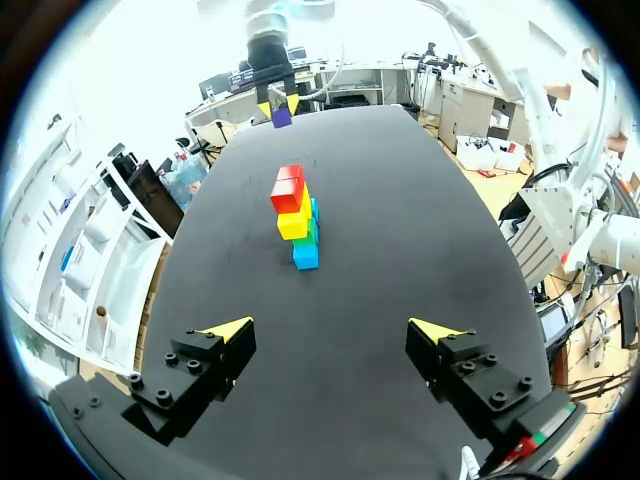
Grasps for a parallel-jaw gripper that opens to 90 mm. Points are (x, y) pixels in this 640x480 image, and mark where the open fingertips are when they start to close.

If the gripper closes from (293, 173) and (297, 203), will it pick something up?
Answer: No

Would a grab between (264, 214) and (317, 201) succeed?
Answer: Yes

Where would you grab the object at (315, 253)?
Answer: [[270, 208], [312, 202]]

